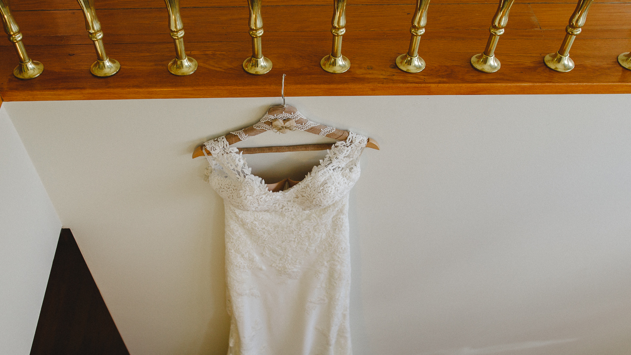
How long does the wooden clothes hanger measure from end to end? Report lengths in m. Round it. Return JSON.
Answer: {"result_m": 0.4}
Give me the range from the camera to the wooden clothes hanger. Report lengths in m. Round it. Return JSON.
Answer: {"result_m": 1.6}
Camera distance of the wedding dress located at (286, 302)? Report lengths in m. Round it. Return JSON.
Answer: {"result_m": 2.1}
